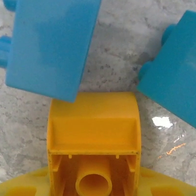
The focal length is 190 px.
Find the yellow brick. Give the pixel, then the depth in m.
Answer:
(93,118), 0.066 m

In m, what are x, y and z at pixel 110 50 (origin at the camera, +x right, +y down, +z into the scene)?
(0.005, -0.019, 0.079)

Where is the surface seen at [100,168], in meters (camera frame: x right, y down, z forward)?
(0.001, 0.026, 0.070)

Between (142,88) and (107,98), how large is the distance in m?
0.014

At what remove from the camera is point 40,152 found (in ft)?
0.290

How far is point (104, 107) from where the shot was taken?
7.1 centimetres

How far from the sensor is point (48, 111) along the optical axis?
0.084 m

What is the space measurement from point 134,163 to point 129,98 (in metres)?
0.025

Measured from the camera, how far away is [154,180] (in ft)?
0.240

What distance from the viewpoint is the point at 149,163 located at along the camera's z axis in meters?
0.092

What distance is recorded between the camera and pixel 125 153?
6.6 centimetres

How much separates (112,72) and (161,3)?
0.032m

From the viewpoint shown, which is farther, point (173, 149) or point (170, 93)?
point (173, 149)

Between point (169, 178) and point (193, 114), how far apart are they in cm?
3.1

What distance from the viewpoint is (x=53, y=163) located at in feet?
0.218

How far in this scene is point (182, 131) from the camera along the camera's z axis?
0.088 meters

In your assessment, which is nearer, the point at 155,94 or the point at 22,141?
the point at 155,94
